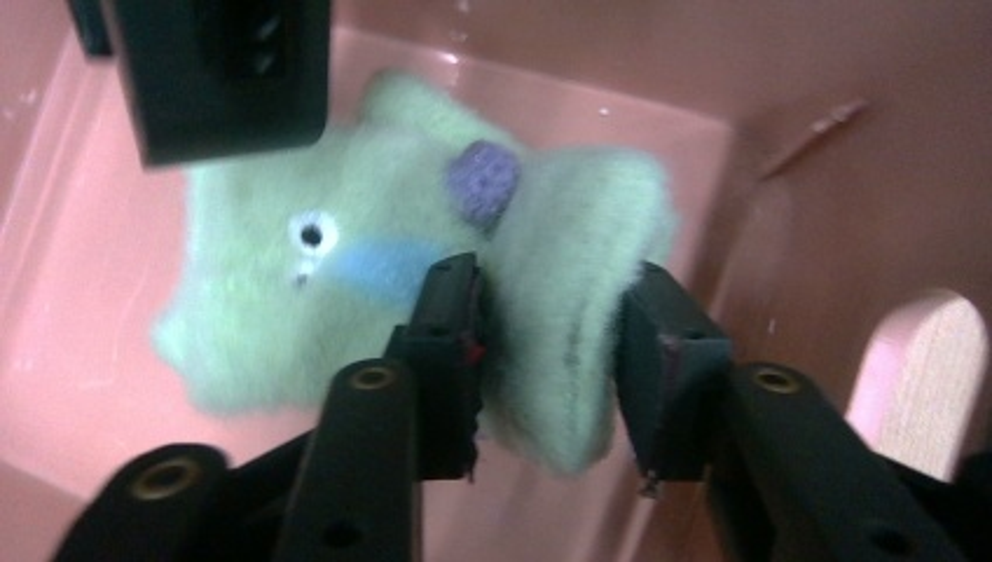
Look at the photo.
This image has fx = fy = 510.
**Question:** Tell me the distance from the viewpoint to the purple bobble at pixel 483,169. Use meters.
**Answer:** Approx. 0.102 m

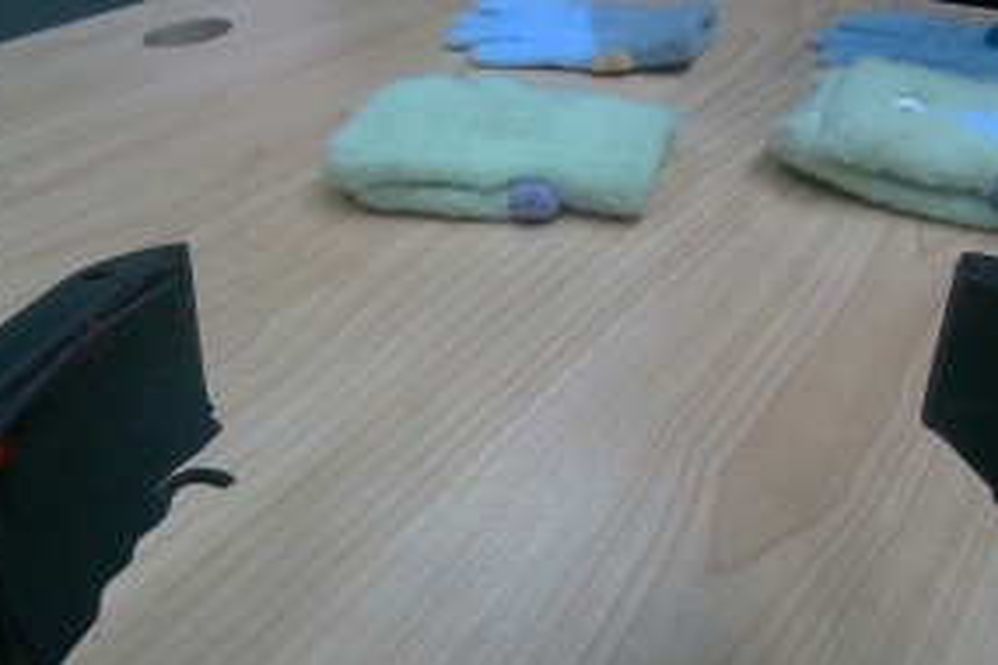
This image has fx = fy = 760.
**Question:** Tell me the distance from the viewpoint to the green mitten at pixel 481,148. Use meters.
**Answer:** Approx. 0.249 m

